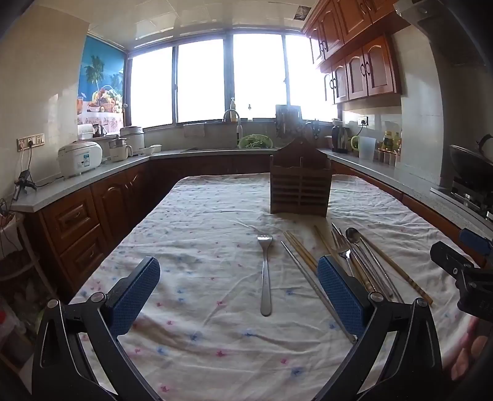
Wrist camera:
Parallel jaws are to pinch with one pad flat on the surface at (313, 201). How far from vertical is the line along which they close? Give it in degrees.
90 degrees
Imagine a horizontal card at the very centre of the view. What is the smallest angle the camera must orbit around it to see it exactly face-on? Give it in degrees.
69 degrees
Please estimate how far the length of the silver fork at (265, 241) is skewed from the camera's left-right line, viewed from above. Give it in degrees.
84 degrees
